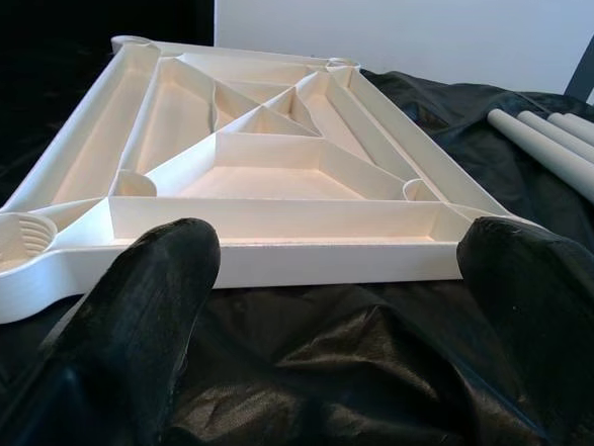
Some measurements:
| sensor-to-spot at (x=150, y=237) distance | 8 centimetres. |
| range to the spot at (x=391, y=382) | 19 centimetres. |
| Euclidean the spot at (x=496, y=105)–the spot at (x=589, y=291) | 66 centimetres. |
